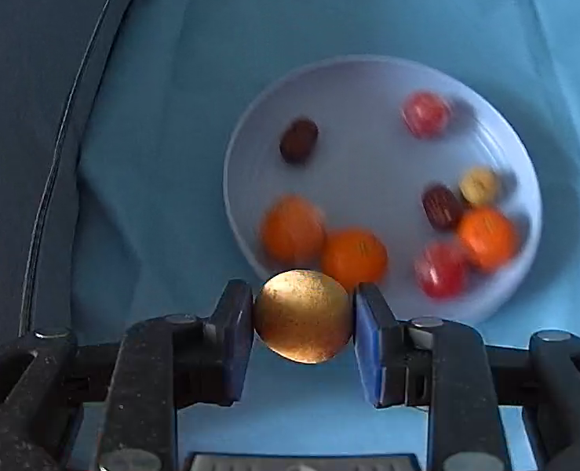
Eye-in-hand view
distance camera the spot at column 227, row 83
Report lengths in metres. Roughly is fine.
0.41 metres
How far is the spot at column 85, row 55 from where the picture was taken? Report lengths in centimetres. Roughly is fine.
36 centimetres
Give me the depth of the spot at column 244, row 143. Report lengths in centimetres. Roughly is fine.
36 centimetres
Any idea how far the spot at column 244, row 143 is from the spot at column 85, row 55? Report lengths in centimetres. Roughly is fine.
13 centimetres
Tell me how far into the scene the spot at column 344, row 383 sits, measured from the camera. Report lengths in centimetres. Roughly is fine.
31 centimetres
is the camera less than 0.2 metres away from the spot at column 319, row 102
no
